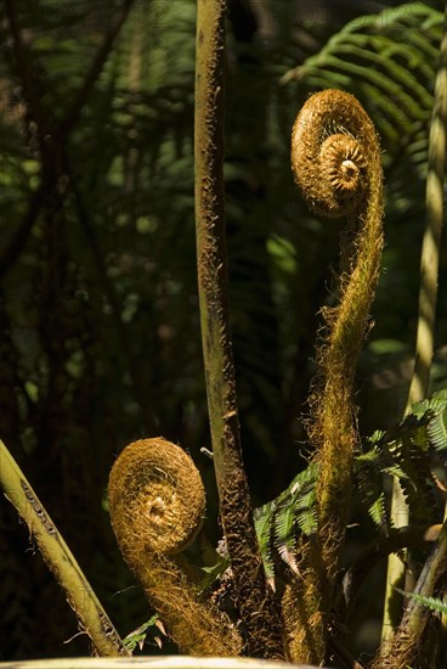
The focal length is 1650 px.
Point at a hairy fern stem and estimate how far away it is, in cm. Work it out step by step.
Location: (162, 534)
Opposite edges: (135, 442), (201, 653)
Span in the image = √((201 − 135)² + (653 − 442)²) = 221 px
True span ≈ 19.0 cm
Depth = focal length × true span / span in the image = 1650 × 19.0 / 221 = 141.9 cm
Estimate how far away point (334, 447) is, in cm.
143.6
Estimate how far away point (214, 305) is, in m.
1.34
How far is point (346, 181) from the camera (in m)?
1.42
